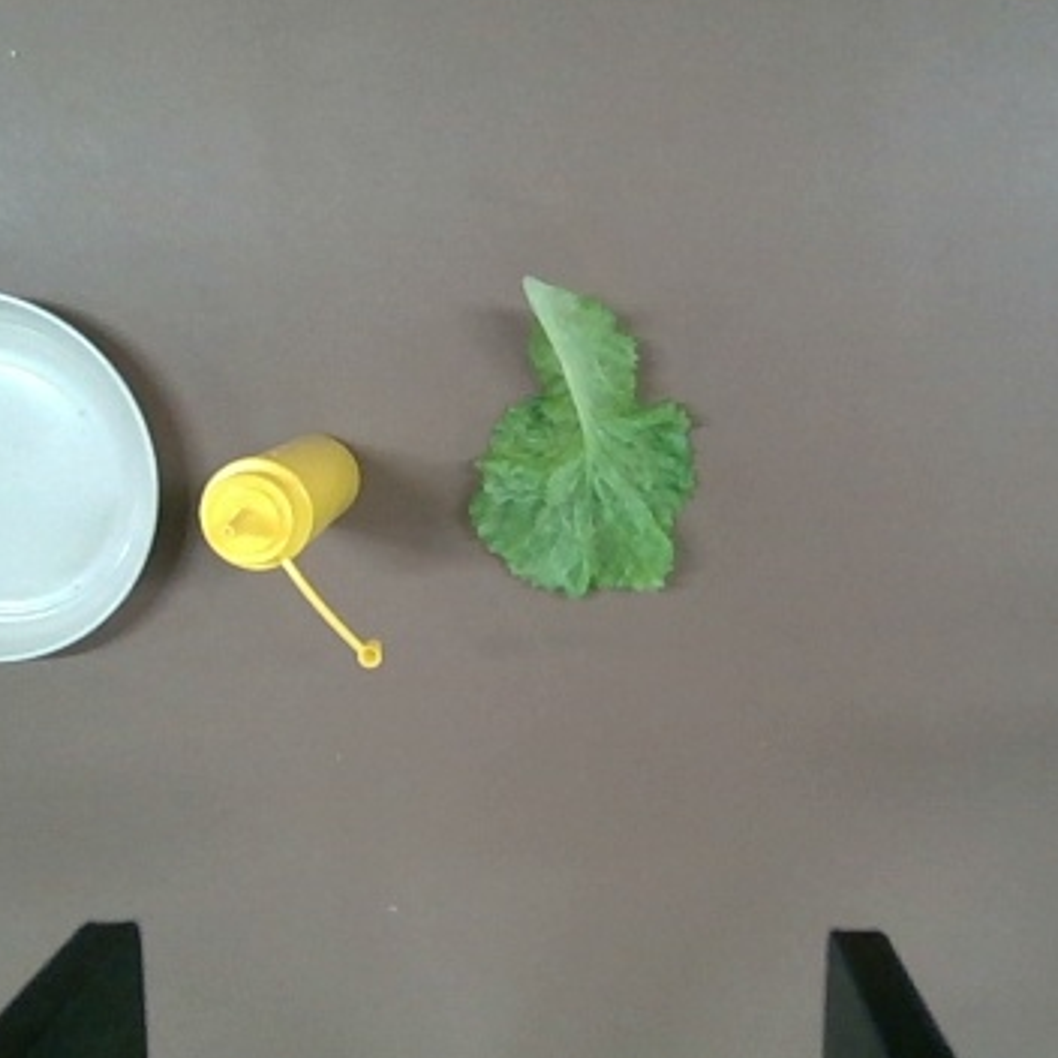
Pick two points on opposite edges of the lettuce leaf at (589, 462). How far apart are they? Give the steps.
Real size ≈ 14.7 cm
Endpoints: (557, 594), (625, 323)
Apparent size = √((625 - 557)² + (594 - 323)²) = 279 px
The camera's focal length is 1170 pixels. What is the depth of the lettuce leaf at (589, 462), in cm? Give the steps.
Distance = focal length · real size / apparent size = 1170 · 14.7 / 279 = 61.6 cm
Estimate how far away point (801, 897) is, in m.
0.667
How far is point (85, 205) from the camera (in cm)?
60.5
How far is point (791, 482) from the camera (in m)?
0.623
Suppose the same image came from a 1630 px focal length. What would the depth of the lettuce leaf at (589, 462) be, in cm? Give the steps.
Distance = focal length · real size / apparent size = 1630 · 14.7 / 279 = 85.9 cm
